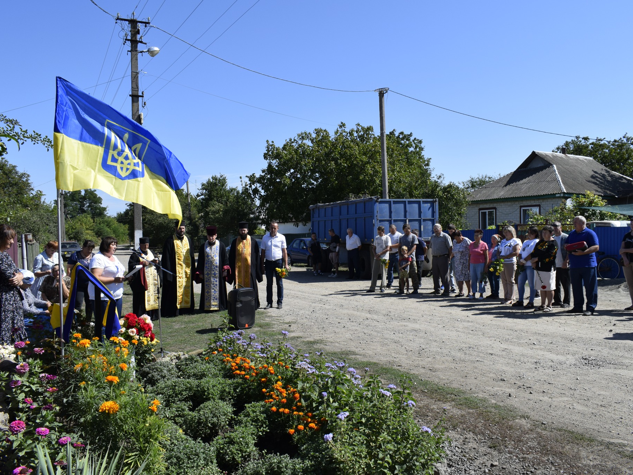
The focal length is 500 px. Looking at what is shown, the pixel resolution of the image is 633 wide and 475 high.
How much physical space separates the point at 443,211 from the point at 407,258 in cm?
1836

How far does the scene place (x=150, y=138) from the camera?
18.2 ft

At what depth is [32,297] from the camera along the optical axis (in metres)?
8.81

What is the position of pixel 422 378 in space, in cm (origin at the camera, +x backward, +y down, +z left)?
(-568, 162, -122)

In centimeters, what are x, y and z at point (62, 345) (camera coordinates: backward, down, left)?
(-462, 99, 233)

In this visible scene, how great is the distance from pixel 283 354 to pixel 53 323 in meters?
2.46

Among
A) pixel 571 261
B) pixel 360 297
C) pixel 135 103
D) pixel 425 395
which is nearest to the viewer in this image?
pixel 425 395

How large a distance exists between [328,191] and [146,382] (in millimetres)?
25881

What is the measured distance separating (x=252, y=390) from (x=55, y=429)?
5.33ft

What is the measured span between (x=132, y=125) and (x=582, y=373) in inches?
229

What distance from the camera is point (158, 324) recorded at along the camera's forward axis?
390 inches

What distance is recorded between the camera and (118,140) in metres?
5.34

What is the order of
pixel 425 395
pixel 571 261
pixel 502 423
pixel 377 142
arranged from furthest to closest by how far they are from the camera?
pixel 377 142 > pixel 571 261 > pixel 425 395 > pixel 502 423

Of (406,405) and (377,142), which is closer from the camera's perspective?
(406,405)

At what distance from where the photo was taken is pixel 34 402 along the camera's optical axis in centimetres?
392

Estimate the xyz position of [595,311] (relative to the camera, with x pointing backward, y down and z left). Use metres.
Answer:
(-9.84, 1.48, -5.59)

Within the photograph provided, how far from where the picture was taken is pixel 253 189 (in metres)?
33.6

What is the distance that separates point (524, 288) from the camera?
11.1 m

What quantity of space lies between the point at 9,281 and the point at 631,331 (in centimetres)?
863

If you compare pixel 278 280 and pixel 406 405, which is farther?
pixel 278 280

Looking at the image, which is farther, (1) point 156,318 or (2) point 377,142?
(2) point 377,142

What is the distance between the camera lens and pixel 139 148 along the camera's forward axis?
5.47 m

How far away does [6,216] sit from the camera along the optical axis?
12274mm
